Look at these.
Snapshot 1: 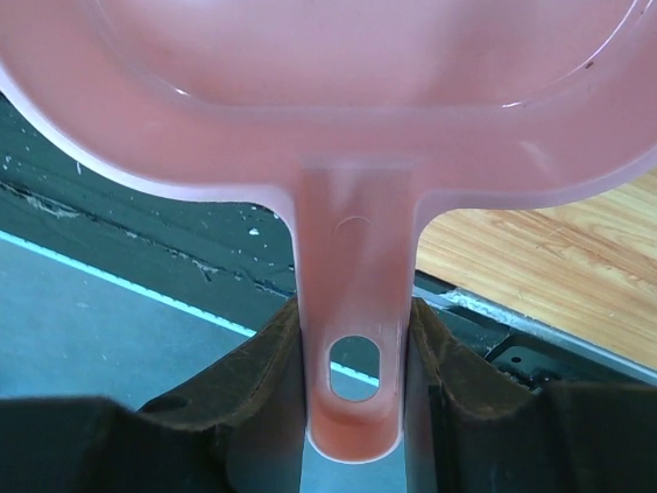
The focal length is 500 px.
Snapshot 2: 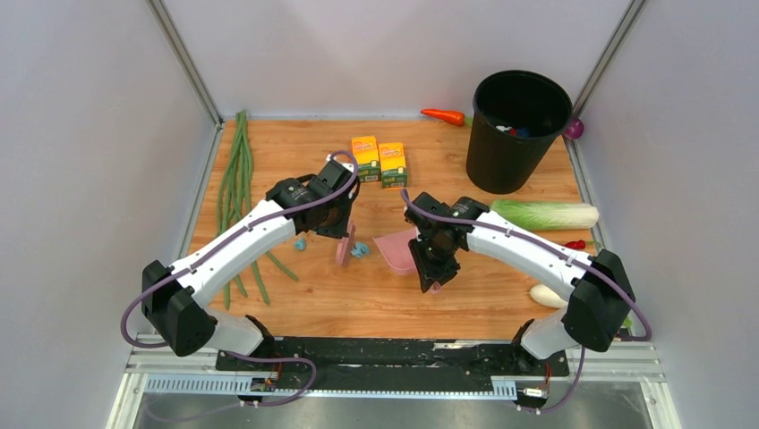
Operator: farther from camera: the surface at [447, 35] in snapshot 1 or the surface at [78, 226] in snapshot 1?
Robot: The surface at [78, 226] in snapshot 1 is more distant.
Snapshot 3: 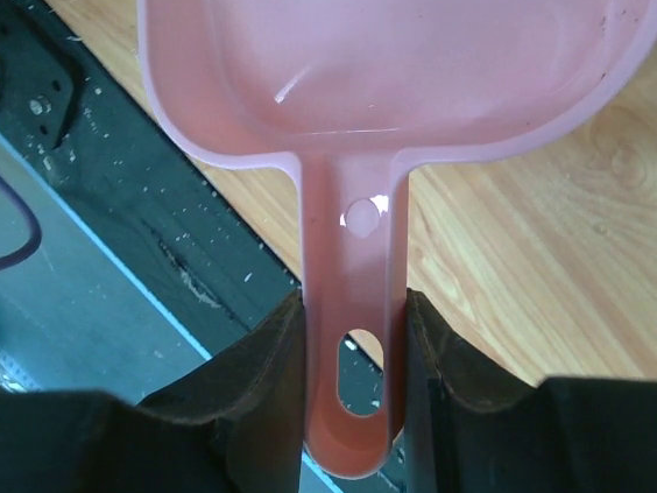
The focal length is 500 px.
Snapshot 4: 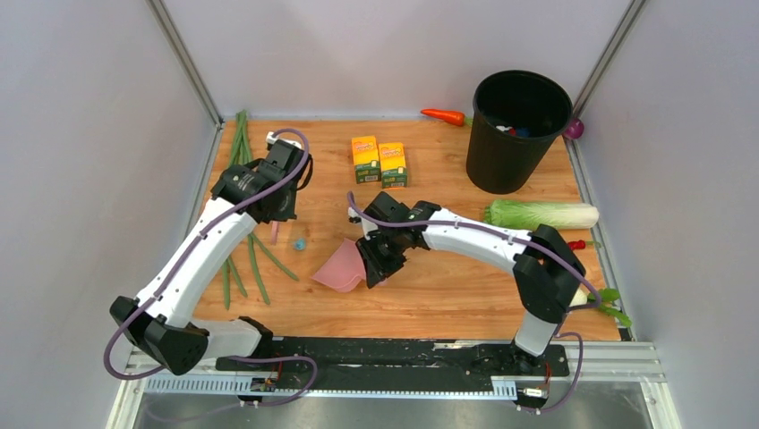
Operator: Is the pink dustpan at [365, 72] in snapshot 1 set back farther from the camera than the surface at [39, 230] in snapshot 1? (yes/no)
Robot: No
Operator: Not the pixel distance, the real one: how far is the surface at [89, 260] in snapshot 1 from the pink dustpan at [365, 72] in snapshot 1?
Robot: They're about 29.7 centimetres apart.
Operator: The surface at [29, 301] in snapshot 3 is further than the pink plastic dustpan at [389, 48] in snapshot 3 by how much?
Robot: Something like 33.6 centimetres.
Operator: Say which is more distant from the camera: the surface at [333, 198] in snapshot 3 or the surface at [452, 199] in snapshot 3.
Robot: The surface at [452, 199] in snapshot 3 is the farther one.
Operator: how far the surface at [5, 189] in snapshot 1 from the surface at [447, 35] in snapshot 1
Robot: Straight line: 30.7 centimetres.
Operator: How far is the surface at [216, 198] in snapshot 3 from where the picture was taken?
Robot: Close to 27.7 centimetres.
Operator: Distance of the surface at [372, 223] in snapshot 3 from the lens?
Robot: Roughly 12.1 centimetres.
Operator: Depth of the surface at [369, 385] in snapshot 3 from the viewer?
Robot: It's roughly 29.2 centimetres from the lens.
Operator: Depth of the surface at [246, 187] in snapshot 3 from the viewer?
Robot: It's 26.1 centimetres away.
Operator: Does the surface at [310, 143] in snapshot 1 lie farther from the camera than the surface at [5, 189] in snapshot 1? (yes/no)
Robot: No
